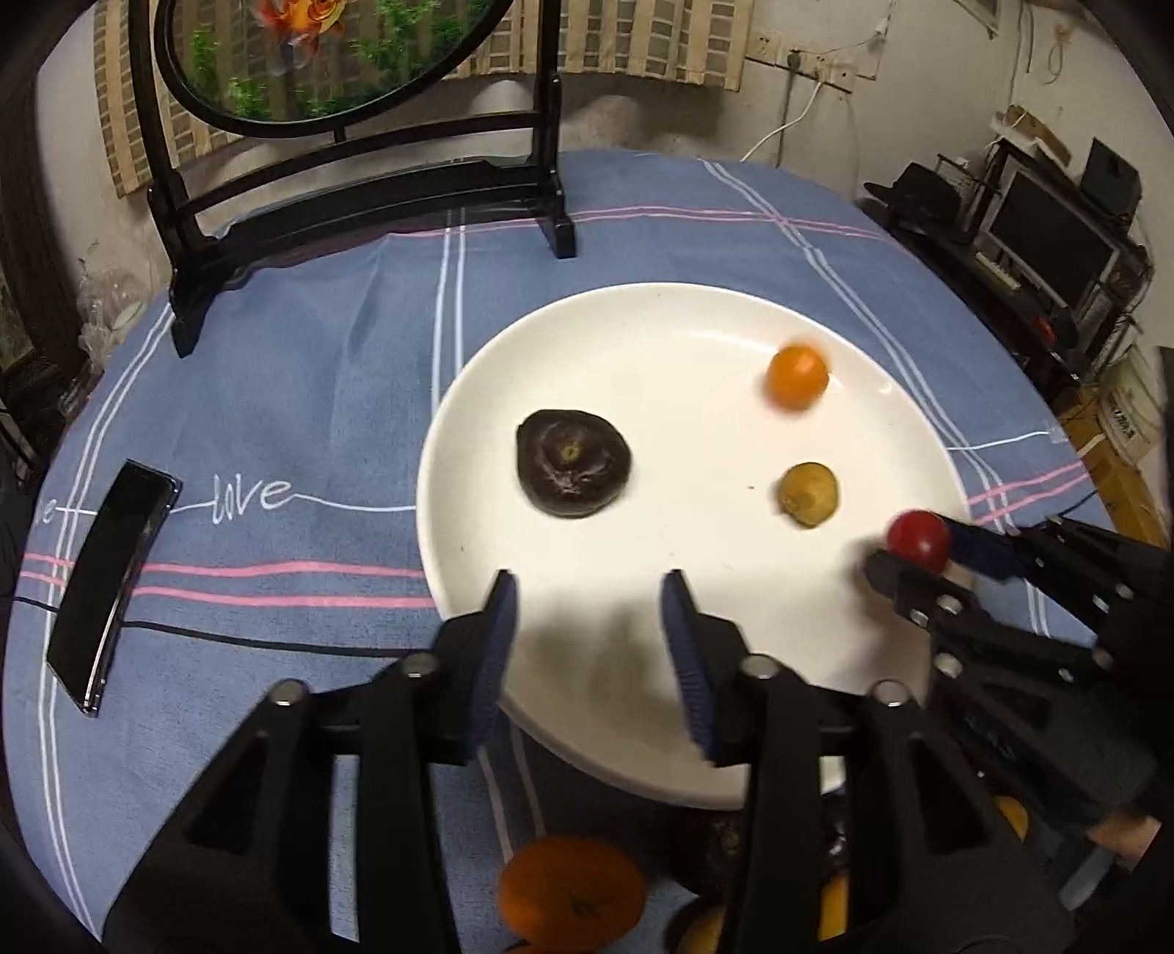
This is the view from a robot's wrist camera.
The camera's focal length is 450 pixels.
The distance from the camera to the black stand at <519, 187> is 33.0 cm.
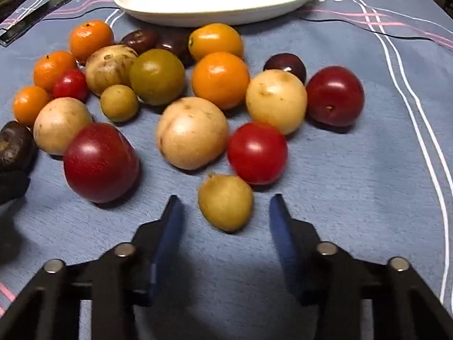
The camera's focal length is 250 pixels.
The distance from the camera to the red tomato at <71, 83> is 16.3 cm.
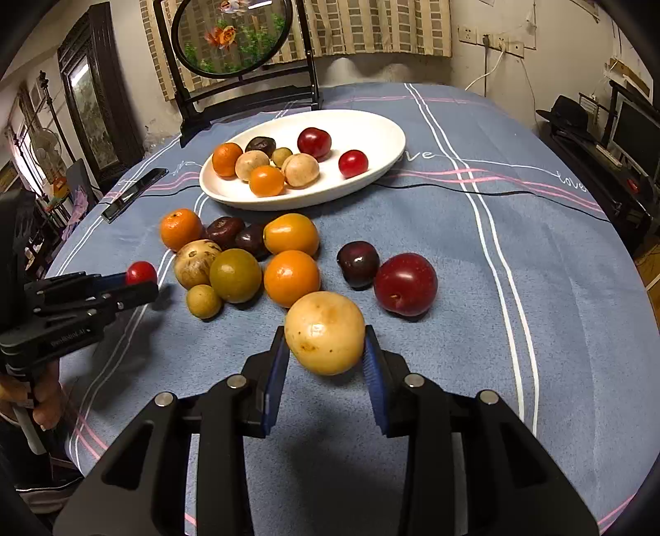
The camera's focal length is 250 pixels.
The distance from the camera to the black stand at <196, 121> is 52.2 cm.
